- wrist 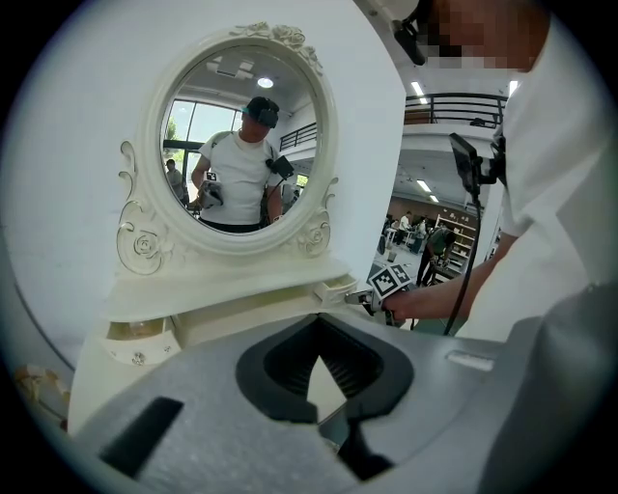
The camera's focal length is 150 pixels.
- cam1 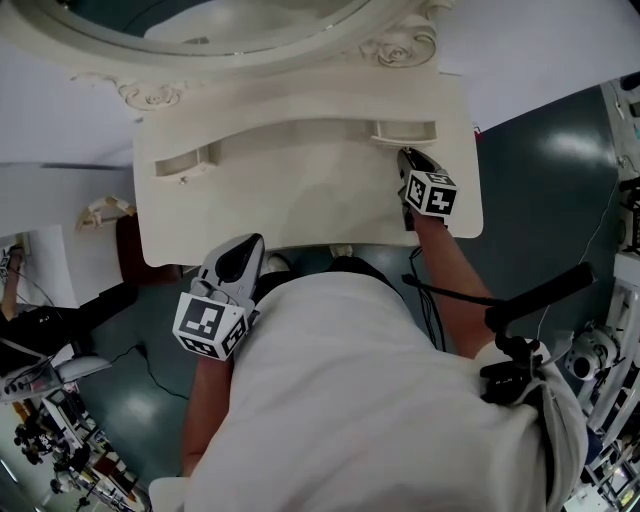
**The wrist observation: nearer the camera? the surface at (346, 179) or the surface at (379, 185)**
The surface at (346, 179)

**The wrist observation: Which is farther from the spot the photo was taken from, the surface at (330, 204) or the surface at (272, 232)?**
The surface at (330, 204)

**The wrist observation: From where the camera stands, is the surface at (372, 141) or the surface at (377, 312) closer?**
The surface at (377, 312)

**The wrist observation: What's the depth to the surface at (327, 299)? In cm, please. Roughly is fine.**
44 centimeters

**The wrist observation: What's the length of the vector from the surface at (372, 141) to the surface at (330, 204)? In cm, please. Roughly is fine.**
42 centimeters

